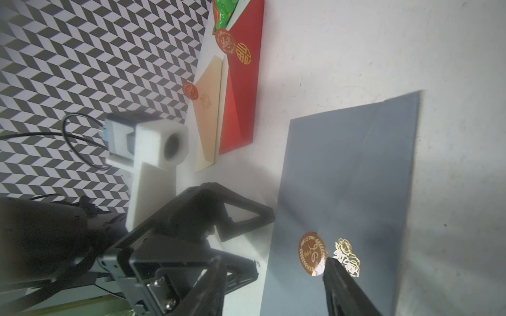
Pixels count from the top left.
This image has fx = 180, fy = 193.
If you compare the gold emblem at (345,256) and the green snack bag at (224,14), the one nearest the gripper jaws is the gold emblem.
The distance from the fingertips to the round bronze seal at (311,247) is 5.9 centimetres.
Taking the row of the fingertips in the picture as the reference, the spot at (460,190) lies above it.
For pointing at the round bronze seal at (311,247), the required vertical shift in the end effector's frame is down.
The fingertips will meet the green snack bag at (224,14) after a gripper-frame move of 9.0 centimetres left, 18.5 centimetres up and 39.4 centimetres forward.
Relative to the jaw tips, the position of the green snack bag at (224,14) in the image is higher.
